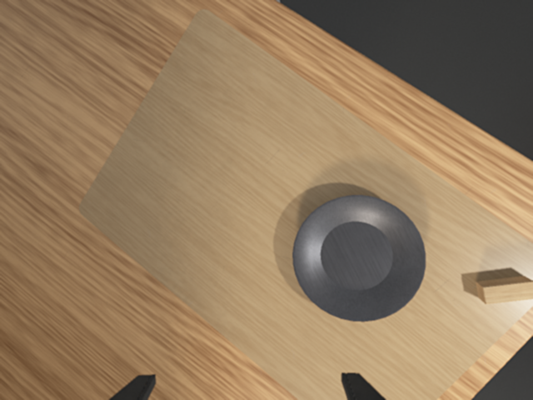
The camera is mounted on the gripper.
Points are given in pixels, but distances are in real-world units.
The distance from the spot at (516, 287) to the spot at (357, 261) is 18.4 cm.
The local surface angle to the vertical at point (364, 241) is 90°.
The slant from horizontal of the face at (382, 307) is 28°.
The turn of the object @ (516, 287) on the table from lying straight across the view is 12°.
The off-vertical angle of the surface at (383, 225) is 64°.
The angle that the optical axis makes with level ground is 77°.
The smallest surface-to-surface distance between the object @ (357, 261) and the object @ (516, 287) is 6.7 cm.
